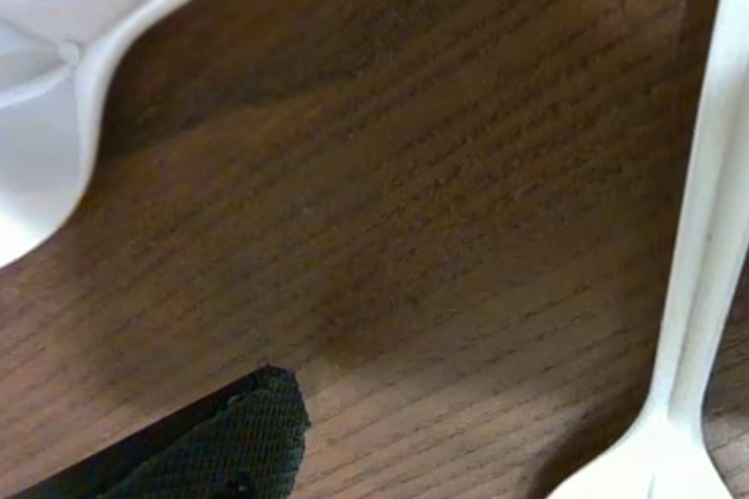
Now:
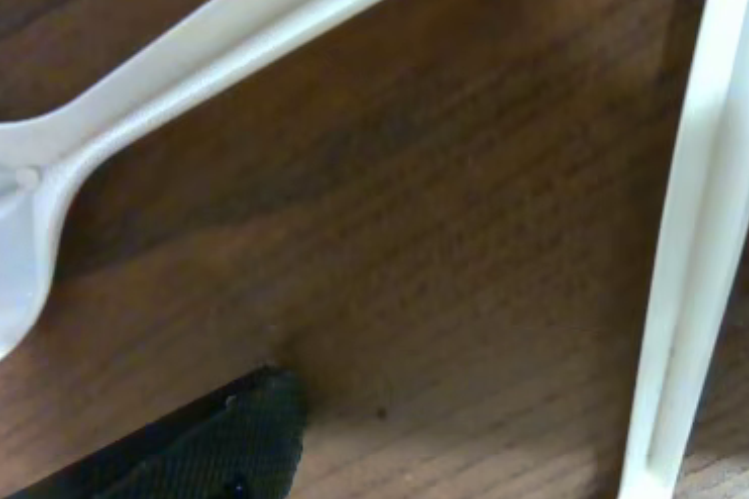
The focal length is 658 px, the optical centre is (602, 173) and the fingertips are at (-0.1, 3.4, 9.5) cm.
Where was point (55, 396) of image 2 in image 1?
[103, 276]
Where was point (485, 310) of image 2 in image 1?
[516, 195]
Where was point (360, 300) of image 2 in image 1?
[395, 180]
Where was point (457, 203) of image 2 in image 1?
[489, 82]
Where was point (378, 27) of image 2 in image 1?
out of view
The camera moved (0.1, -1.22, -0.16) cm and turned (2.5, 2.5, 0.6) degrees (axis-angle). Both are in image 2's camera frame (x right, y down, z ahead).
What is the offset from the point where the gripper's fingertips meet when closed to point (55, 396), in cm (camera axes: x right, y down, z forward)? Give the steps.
Same point in image 1: (103, 276)
Lens distortion: small
Corrected for the turn = (103, 276) rotated by (-2.5, -2.5, -0.6) degrees = (53, 315)
Disparity in y = 315 − 396 = -81 px
Pixels from centre = 315 − 173 = 142 px
Depth = (focal length × move down − pixels from centre × move ahead) / disparity = (658 × (-1.22) − 142 × (-0.16)) / (-81) = (-802.76 − (-22.72)) / (-81) = -780.04 / (-81) = 9.6 cm
Right of the camera = (x − centre x) × depth / focal length = (55 − 602) × 9.6 / 658 = -8.0 cm
Down from the camera = (y − centre y) × depth / focal length = (396 − 173) × 9.6 / 658 = 3.3 cm
From the fingertips = (right, down, depth) − fingertips = (-8.0, 3.3, 9.6) − (-0.1, 3.4, 9.5) = (-7.9, -0.1, 0.1) cm
Is that point where the fingertips would close? no
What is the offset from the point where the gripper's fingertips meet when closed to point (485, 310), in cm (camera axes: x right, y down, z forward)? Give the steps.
Same point in image 1: (516, 195)
Lens distortion: small
Corrected for the turn = (516, 195) rotated by (-2.5, -2.5, -0.6) degrees = (487, 225)
Disparity in y = 225 − 310 = -85 px
Pixels from centre = 225 − 173 = 52 px
Depth = (focal length × move down − pixels from centre × move ahead) / disparity = (658 × (-1.22) − 52 × (-0.16)) / (-85) = (-802.76 − (-8.32)) / (-85) = -794.44 / (-85) = 9.3 cm
Right of the camera = (x − centre x) × depth / focal length = (485 − 602) × 9.3 / 658 = -1.7 cm
Down from the camera = (y − centre y) × depth / focal length = (310 − 173) × 9.3 / 658 = 1.9 cm
From the fingertips = (right, down, depth) − fingertips = (-1.7, 1.9, 9.3) − (-0.1, 3.4, 9.5) = (-1.6, -1.5, -0.2) cm
Is that point where the fingertips would close? maybe
